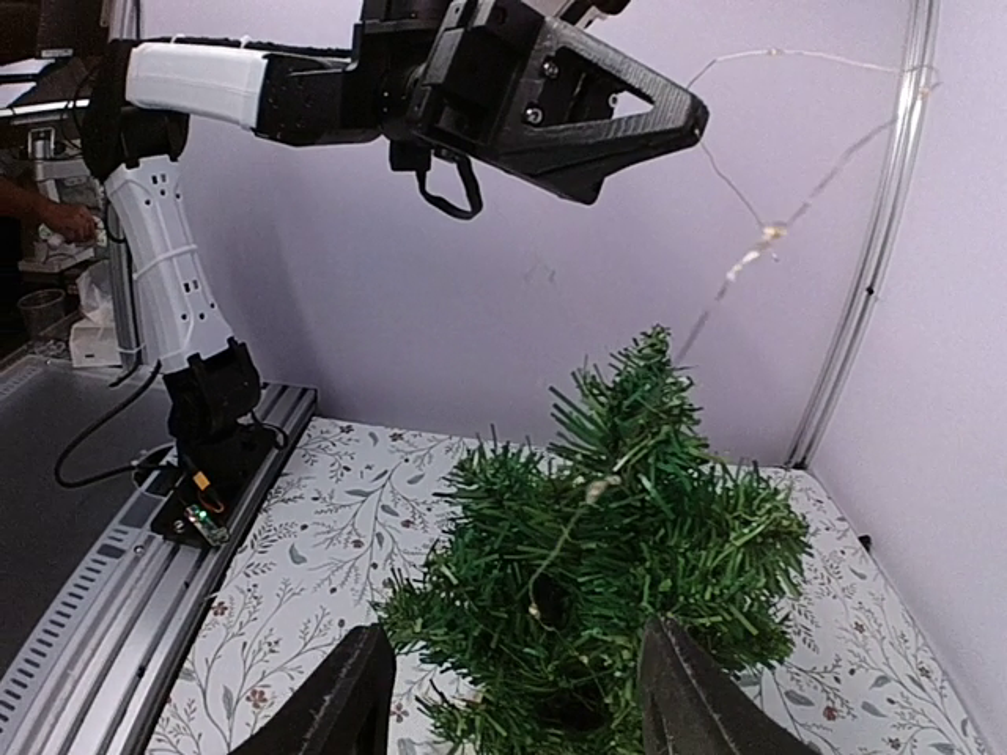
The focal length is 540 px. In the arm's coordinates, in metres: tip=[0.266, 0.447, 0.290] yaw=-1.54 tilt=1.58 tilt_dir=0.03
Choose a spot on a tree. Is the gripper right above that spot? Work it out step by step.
Tree: at (628, 551)
Where the gripper would land: below the picture
Gap right in the picture ~ 0.049 m
Gap up in the picture ~ 0.075 m
Picture right, in the arm's axes = (cos(yaw), sin(yaw)) = (cos(-1.54), sin(-1.54)) = (0.031, -1.000)
Picture up, in the arm's axes = (-sin(yaw), cos(yaw)) = (1.000, 0.031)
Move = gap right * picture right + gap up * picture up = 0.049 * (0.031, -1.000) + 0.075 * (1.000, 0.031) = (0.077, -0.047) m
Target = tip + move = (0.266, 0.447) + (0.077, -0.047) = (0.343, 0.400) m
Length of the move = sqrt(0.077**2 + (-0.047)**2) = 0.090 m
Lined up (within 0.02 m)? 0.090 >= 0.02, so no
